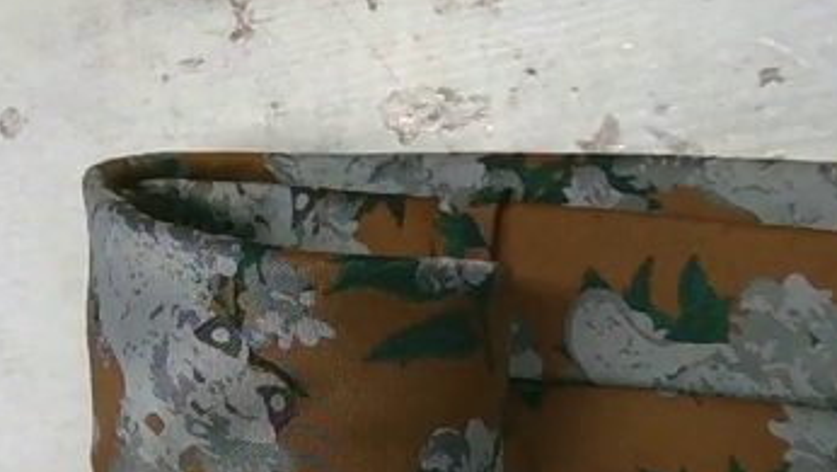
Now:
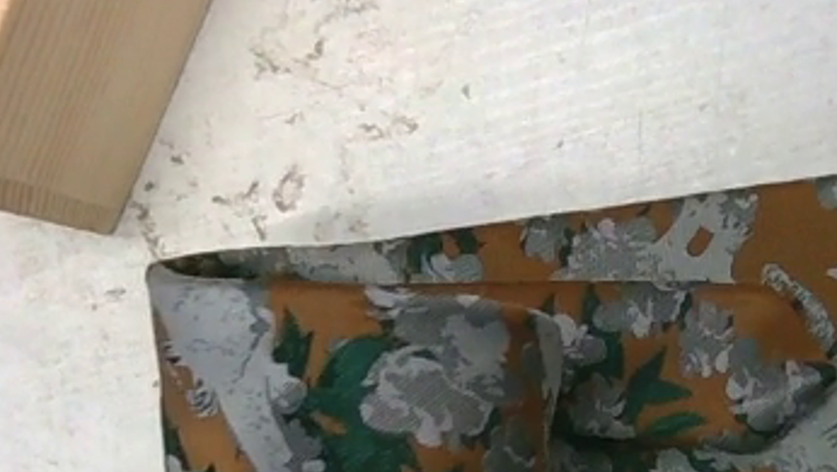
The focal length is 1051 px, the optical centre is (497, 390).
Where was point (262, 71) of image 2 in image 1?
out of view
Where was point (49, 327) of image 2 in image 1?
[109, 99]
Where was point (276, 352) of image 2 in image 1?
moved
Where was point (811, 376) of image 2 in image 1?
moved
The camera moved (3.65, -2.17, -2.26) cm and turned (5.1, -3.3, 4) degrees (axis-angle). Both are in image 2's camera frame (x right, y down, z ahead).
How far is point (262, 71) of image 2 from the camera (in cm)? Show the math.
Match in image 1: out of view, so can't triangulate
Depth ≈ 24.3 cm
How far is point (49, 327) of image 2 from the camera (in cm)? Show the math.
Match in image 1: (109, 99)
Lens distortion: small
Corrected for the turn = (109, 99) rotated by (-5.1, 3.3, -4) degrees = (168, 227)
Disparity in x = 168 − 49 = 119 px
Pixels from centre = 168 − 497 = -329 px
Depth = (focal length × move right − pixels from centre × move ahead) ÷ disparity = (1051 × 3.65 − (-329) × (-2.26)) ÷ 119 = (3836.15 − 743.54) ÷ 119 = 3092.61 ÷ 119 = 26.0 cm
